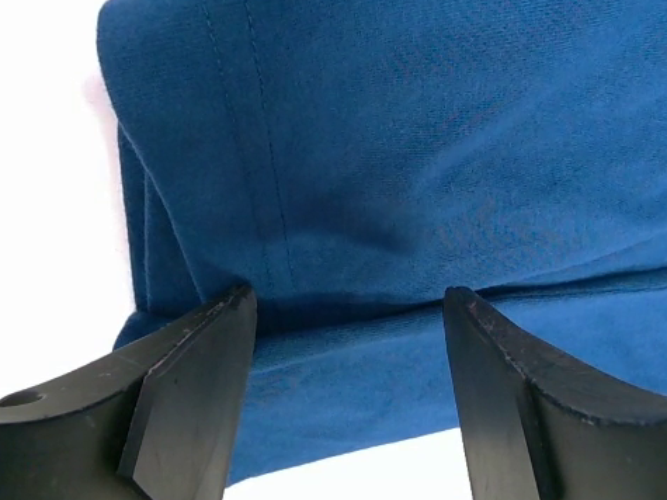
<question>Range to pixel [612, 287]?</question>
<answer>0.18 meters, roughly.</answer>
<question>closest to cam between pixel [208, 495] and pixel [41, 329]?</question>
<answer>That's pixel [208, 495].</answer>
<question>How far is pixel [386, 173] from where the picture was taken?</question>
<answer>Roughly 0.14 meters.</answer>
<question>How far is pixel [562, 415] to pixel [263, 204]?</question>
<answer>I'd say 0.08 meters.</answer>
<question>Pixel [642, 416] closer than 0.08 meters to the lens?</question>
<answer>Yep</answer>
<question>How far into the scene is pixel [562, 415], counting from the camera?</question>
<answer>The depth is 0.08 meters.</answer>
